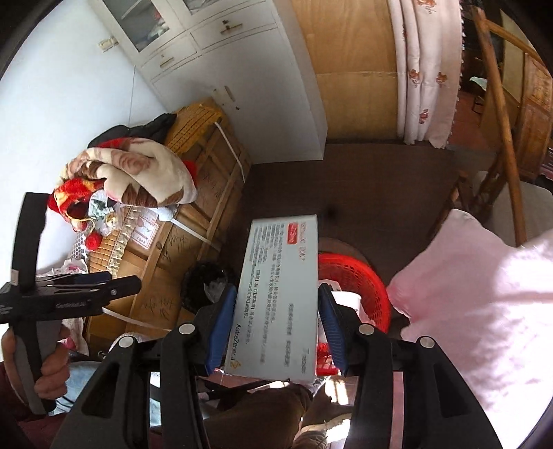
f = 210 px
Q: Tell me how far into the scene the spot at [176, 254] sits, measured from the camera.
A: 847 millimetres
Q: The spot at [206, 332] — depth?
A: 78 millimetres
Q: Between the spot at [264, 275] and the spot at [372, 113], how much farther out is the latter?
A: 1065 millimetres
Q: Need depth of the spot at [205, 248] from the camera.
A: 1025 millimetres
Q: Say the depth of the spot at [343, 181].
A: 1160 millimetres
Q: depth of the spot at [430, 130]
A: 1137 millimetres
Q: How far do you reckon the spot at [430, 130] is from the spot at [206, 332]?
A: 1768 millimetres
